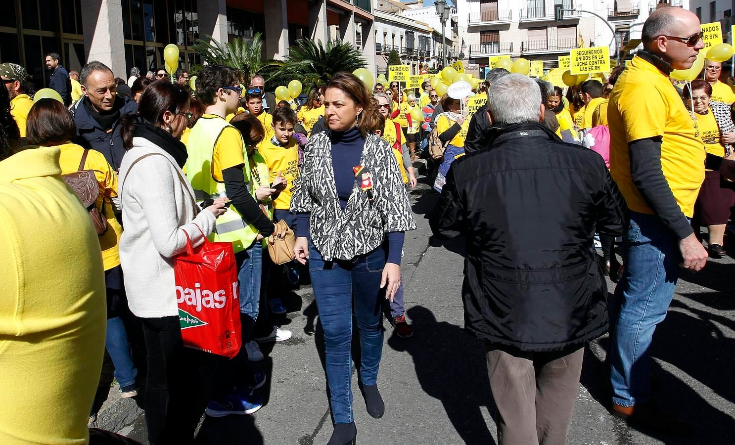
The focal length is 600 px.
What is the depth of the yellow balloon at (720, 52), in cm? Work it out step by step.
Edge pixels: (706, 52), (734, 54)
Physical span ≈ 38.8 cm
Span in pixels = √((734 − 706)² + (54 − 52)²) = 28 px
Distance from the camera = focal length × physical span ÷ span in pixels = 600 × 38.8 ÷ 28 = 831.4 cm
